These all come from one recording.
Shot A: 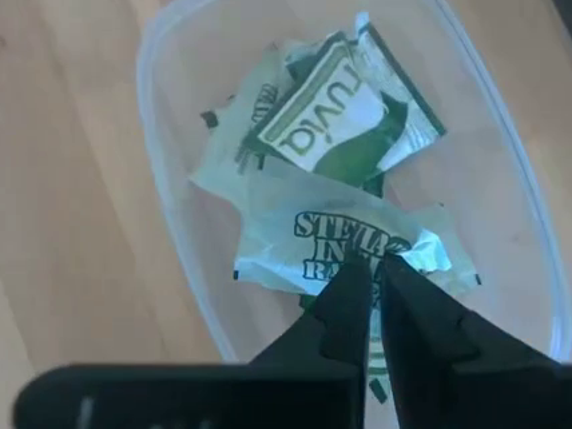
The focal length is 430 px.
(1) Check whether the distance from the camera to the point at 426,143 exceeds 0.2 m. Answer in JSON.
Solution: {"estimate": false}
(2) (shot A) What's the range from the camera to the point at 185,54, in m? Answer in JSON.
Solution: {"estimate_m": 0.168}
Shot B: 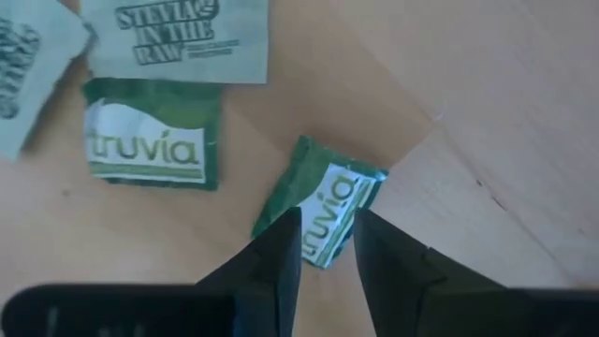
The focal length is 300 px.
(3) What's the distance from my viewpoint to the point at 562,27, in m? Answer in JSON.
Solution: {"estimate_m": 0.100}
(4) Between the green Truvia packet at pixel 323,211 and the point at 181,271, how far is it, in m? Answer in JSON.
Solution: {"estimate_m": 0.072}
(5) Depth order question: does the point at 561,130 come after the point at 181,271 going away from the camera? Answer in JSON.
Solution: {"estimate": false}
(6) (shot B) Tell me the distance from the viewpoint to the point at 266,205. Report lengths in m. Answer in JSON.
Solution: {"estimate_m": 0.121}
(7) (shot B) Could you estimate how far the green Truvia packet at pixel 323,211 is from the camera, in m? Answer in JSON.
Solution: {"estimate_m": 0.107}
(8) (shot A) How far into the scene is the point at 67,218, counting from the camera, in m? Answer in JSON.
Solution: {"estimate_m": 0.165}
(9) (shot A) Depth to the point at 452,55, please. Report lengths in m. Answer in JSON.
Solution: {"estimate_m": 0.157}
